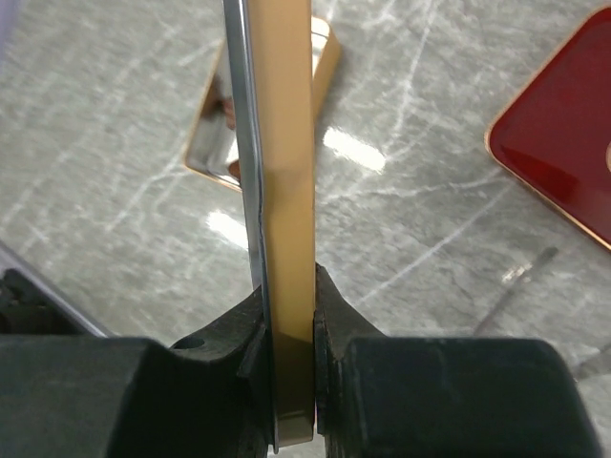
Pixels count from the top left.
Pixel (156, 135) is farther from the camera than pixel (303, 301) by 39.5 cm.
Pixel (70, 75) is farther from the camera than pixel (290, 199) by 45.0 cm.
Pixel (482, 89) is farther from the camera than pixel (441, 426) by 33.9 cm.
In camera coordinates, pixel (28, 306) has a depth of 52.2 cm.
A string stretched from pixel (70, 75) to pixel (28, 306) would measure 33.3 cm.
